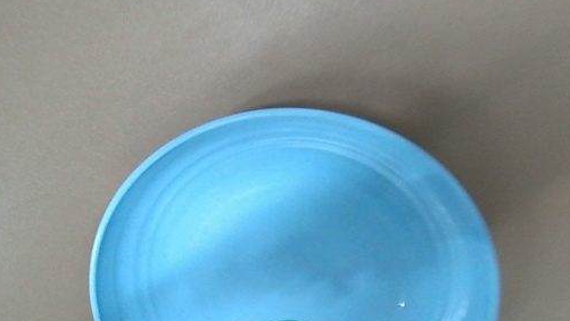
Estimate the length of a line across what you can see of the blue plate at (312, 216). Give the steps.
True span ≈ 18.7 cm
Edge pixels: (92, 255), (495, 257)
Apparent span = √((495 - 92)² + (257 - 255)²) = 403 px
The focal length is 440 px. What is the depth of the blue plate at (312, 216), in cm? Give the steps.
Distance from the camera = focal length × true span / apparent span = 440 × 18.7 / 403 = 20.4 cm
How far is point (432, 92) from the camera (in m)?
0.205
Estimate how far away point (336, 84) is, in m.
0.205
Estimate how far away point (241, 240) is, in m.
0.223
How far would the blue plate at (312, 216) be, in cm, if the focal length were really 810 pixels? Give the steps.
Distance from the camera = focal length × true span / apparent span = 810 × 18.7 / 403 = 37.6 cm
